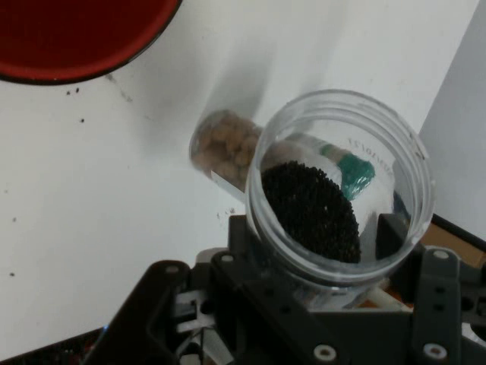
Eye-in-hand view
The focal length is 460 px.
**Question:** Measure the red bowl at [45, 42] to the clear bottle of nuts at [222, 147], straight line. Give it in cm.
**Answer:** ~17.0cm.

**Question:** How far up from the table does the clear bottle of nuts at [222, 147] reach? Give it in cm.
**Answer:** ~6.4cm.

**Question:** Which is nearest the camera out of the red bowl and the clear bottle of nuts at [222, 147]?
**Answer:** The red bowl.

